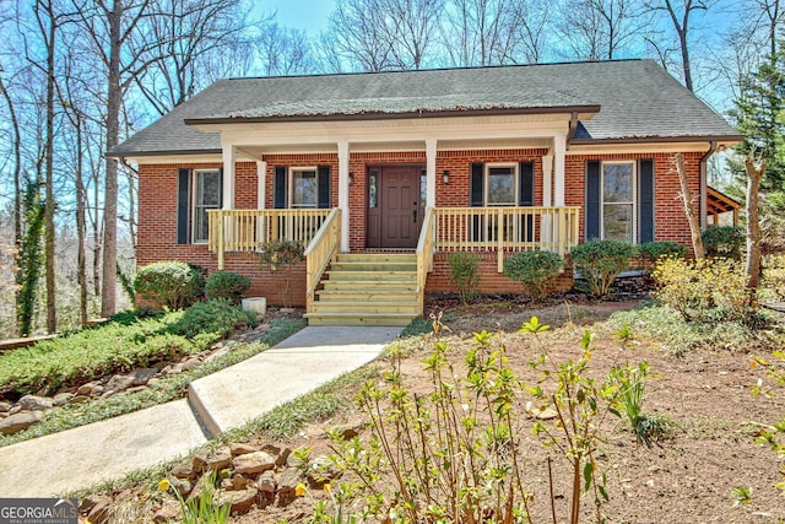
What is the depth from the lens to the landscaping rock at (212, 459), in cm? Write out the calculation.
Edge pixels: (192, 464), (232, 455)
Physical span parallel to the image plane ≈ 27.2 cm
Apparent span = sqrt((232 - 192)^2 + (464 - 455)^2) = 41 px
Focal length ≈ 470 px
Depth = focal length * physical span / apparent span = 470 * 27.2 / 41 = 311.8 cm
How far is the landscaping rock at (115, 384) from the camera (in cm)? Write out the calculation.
Edge pixels: (101, 396), (134, 377)
Physical span parallel to the image plane ≈ 48.9 cm
Apparent span = sqrt((134 - 101)^2 + (396 - 377)^2) = 38 px
Depth = focal length * physical span / apparent span = 470 * 48.9 / 38 = 604.8 cm
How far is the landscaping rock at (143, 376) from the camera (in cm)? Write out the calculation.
Edge pixels: (133, 373), (157, 371)
Physical span parallel to the image plane ≈ 31.9 cm
Apparent span = sqrt((157 - 133)^2 + (373 - 371)^2) = 24 px
Depth = focal length * physical span / apparent span = 470 * 31.9 / 24 = 624.7 cm
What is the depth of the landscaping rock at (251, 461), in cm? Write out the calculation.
Edge pixels: (233, 468), (276, 459)
Physical span parallel to the image plane ≈ 28.3 cm
Apparent span = sqrt((276 - 233)^2 + (468 - 459)^2) = 44 px
Depth = focal length * physical span / apparent span = 470 * 28.3 / 44 = 302.3 cm
